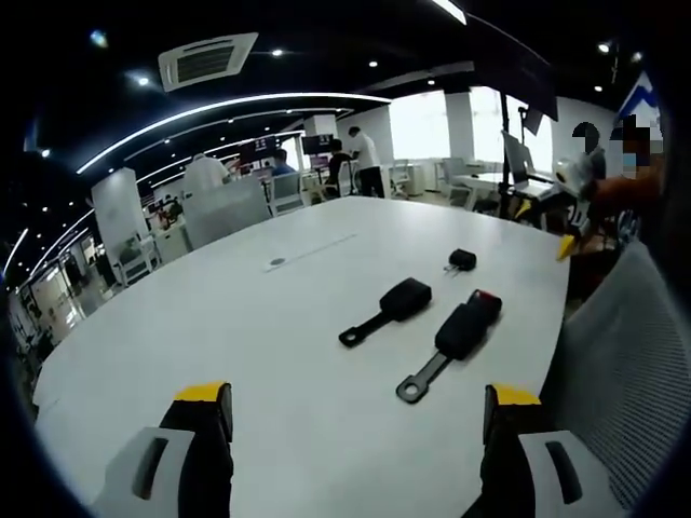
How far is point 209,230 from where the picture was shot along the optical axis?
95.2 centimetres

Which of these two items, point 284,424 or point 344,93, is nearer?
point 284,424

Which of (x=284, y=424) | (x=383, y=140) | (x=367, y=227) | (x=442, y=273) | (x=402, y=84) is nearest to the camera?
(x=284, y=424)

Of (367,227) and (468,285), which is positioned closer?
(468,285)

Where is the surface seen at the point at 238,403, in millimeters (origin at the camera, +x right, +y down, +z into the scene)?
(-147, 158, 221)

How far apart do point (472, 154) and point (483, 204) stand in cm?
268.7

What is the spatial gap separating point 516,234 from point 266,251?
2.443ft

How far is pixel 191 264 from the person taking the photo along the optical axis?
66.9 cm

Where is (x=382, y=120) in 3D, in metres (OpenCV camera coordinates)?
(0.680, -4.163, 5.123)

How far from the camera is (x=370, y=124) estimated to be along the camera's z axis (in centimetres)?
544.8

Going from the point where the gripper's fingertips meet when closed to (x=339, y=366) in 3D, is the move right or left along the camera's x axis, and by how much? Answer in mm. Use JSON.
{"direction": "left", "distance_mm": 26}

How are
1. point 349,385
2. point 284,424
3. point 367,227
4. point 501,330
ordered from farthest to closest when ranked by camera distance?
point 367,227, point 501,330, point 349,385, point 284,424

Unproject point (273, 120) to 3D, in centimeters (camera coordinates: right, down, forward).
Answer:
(-237.8, -439.2, 510.0)

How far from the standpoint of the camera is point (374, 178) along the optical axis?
3.051m

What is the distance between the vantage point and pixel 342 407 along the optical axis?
216mm

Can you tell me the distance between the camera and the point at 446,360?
0.807ft

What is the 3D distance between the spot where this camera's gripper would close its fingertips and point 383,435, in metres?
0.119

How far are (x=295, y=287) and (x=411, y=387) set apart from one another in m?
0.302

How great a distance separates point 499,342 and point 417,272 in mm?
218

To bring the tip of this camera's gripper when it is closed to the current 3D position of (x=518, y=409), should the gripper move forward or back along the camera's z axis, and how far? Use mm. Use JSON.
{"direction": "back", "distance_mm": 51}

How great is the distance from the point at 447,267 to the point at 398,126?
5909 millimetres

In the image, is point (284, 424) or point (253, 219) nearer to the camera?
point (284, 424)

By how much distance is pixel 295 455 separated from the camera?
166 mm

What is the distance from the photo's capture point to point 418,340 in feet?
0.939

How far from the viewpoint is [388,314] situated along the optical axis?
1.061 ft

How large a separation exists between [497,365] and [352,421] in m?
0.181

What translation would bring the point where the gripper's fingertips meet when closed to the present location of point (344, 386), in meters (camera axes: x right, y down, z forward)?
(-0.018, 0.069, 0.124)
